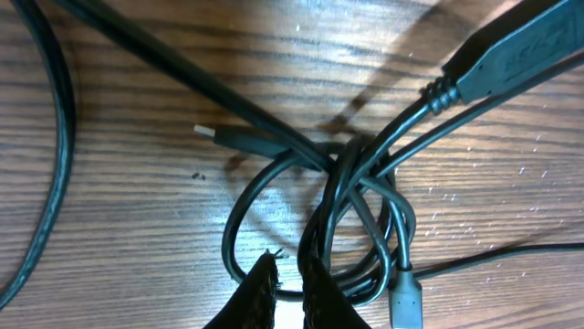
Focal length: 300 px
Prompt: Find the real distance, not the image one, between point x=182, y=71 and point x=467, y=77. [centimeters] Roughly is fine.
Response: Around 8cm.

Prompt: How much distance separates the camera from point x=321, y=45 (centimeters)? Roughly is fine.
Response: Maybe 9cm.

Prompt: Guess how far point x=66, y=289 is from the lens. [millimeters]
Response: I'd say 119mm.

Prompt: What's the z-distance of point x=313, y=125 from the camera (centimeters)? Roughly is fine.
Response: Maybe 10cm.

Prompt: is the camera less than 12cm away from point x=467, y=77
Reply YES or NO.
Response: YES

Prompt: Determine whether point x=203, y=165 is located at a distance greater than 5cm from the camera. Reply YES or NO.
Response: YES

